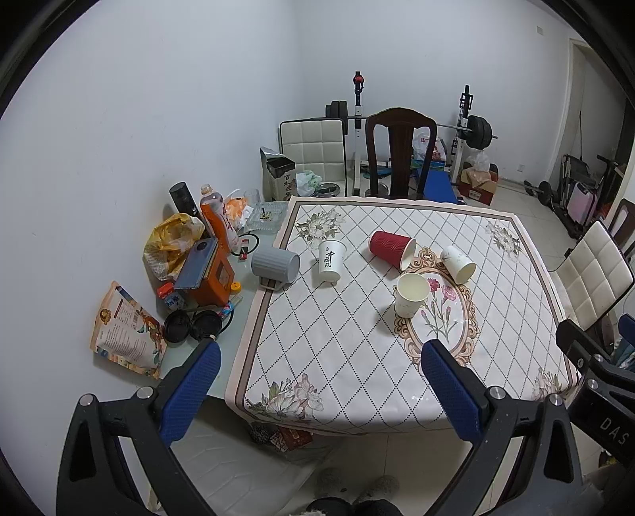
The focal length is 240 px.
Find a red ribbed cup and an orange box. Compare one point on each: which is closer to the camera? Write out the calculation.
Red ribbed cup: pixel (391, 249), depth: about 59.6 cm
Orange box: pixel (206, 278), depth: about 51.7 cm
Depths: 51.7 < 59.6
Closer: orange box
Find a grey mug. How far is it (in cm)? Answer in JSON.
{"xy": [275, 267], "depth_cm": 58.6}
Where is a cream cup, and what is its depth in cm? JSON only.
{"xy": [411, 295], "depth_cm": 47.9}
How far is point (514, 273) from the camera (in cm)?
57.5
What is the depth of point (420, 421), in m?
0.383
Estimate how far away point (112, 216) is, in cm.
39.6
